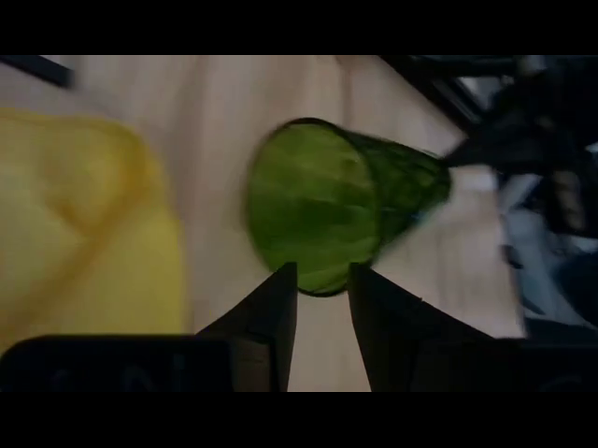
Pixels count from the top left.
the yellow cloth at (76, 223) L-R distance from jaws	Left by 8.6 cm.
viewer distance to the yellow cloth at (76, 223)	10.1 cm.
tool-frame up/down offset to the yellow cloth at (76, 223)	Up by 2.2 cm.
